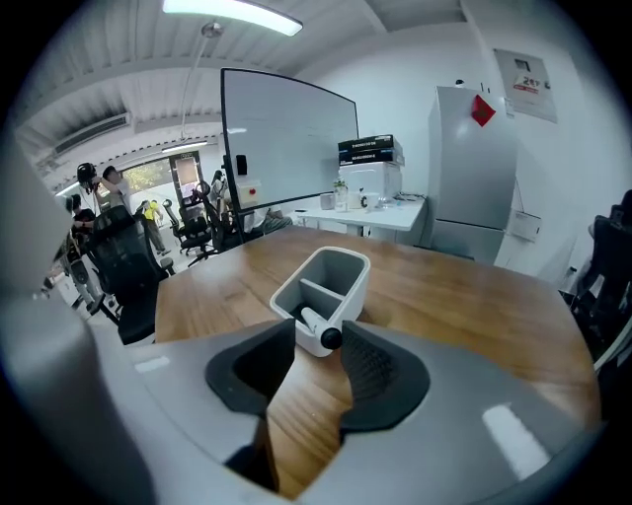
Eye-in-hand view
**Is it the surface at column 344, row 252 or the surface at column 231, row 243 that's farther from the camera?**
surface at column 231, row 243

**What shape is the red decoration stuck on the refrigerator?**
It is a square turned on its corner, like a diamond.

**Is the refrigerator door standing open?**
No, it's closed.

**Tell me how far into the scene the point at column 346, row 265 sits, measured from the camera. Use inches. Number only.**
9.0

**Compare the depth of the surface at column 226, row 126 and the surface at column 282, row 280. Which is farther?**
surface at column 226, row 126

**What is the distance between the camera and the surface at column 377, row 156? Use inches. Number only.**
30.2

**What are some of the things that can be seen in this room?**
There is a wooden table, a divided container, a whiteboard, a fridge, office chairs, a white table and some people in the background.

